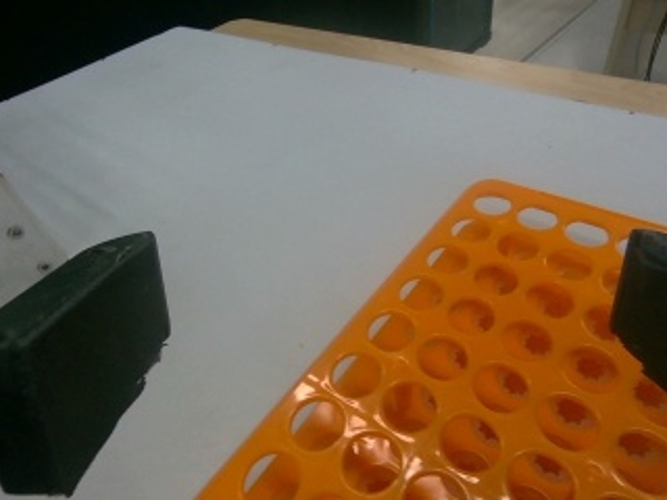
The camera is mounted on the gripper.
> What is the depth value of the surface at [211, 253], in centimetres?
29.8 centimetres
> Kindly provide the distance between the surface at [234, 134] and the surface at [46, 390]. Use centimetres.
37.4 centimetres
> Judging by depth only, is the surface at [46, 390] nearer to the viewer than the surface at [436, 407]?
yes
